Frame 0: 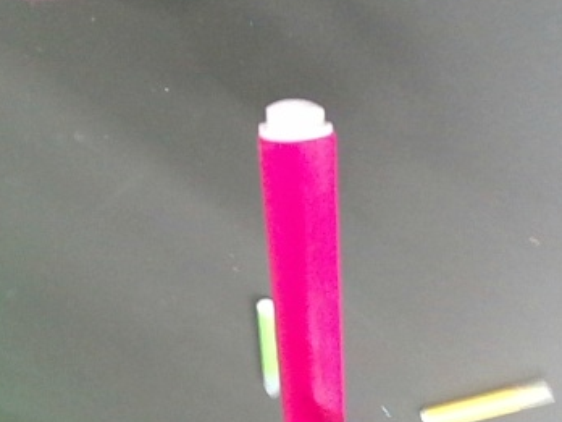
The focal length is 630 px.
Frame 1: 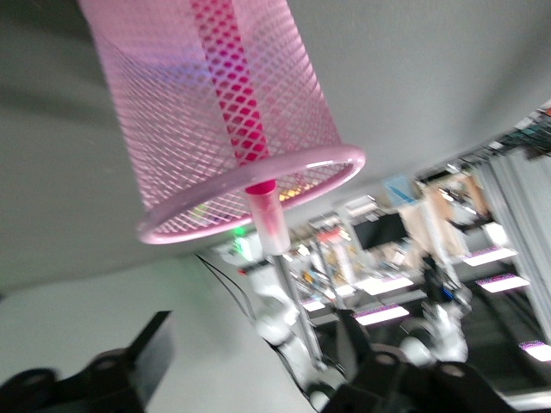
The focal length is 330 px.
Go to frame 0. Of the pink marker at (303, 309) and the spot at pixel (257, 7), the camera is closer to the pink marker at (303, 309).
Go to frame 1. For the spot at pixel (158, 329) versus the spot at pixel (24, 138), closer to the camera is the spot at pixel (158, 329).
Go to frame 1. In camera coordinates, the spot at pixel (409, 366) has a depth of 4.4 in.
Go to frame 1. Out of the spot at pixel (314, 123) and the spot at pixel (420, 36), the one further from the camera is the spot at pixel (420, 36).
